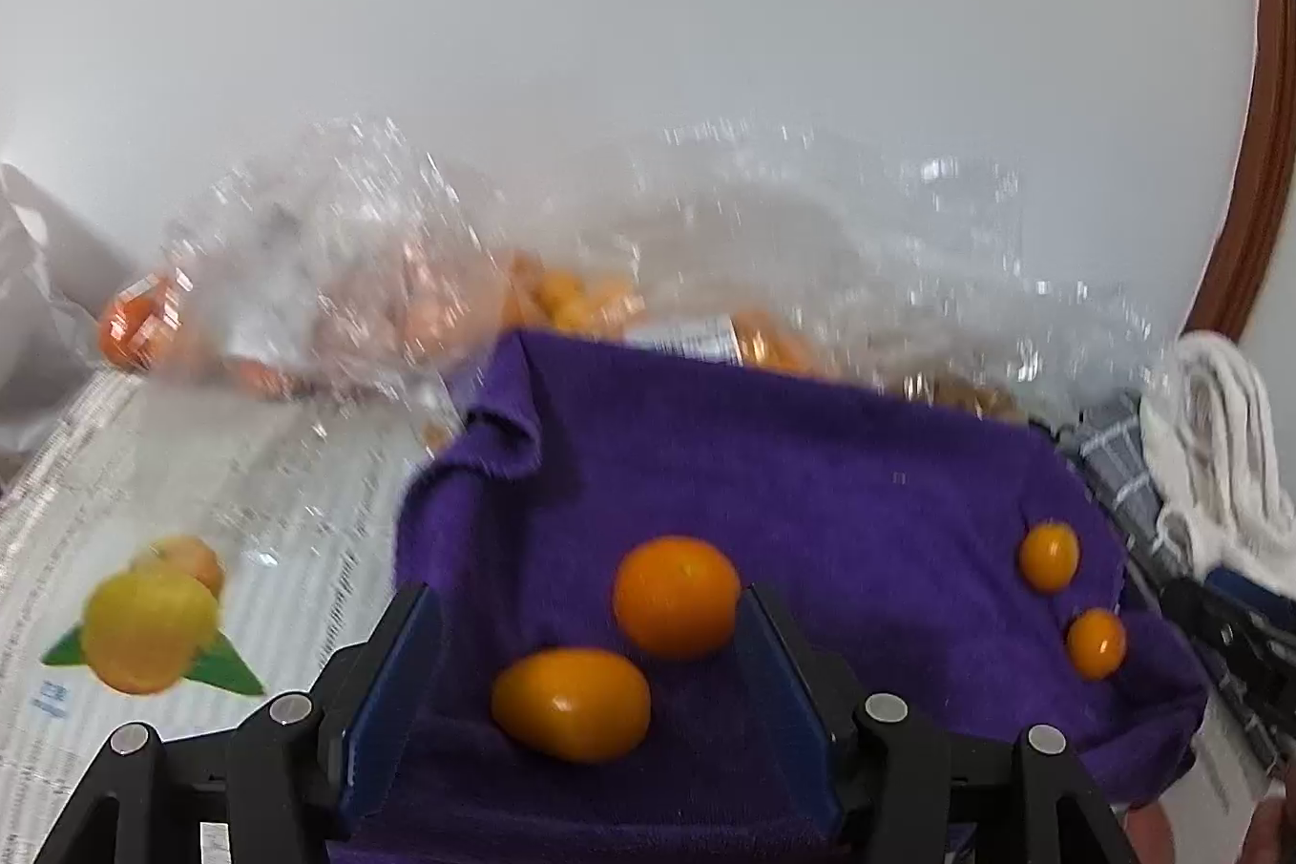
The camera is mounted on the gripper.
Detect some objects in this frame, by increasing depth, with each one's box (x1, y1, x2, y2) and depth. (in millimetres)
1. orange fruit: [491, 648, 651, 764], 135 mm
2. orange fruit: [79, 563, 219, 695], 146 mm
3. orange fruit: [613, 536, 742, 660], 166 mm
4. orange fruit: [1017, 521, 1080, 594], 214 mm
5. orange fruit: [98, 276, 166, 369], 229 mm
6. orange fruit: [225, 357, 309, 400], 231 mm
7. clear plastic bag: [137, 119, 504, 397], 232 mm
8. orange fruit: [500, 278, 548, 329], 260 mm
9. orange fruit: [533, 268, 585, 318], 271 mm
10. orange fruit: [550, 295, 596, 335], 276 mm
11. clear plastic bag: [488, 124, 1162, 422], 304 mm

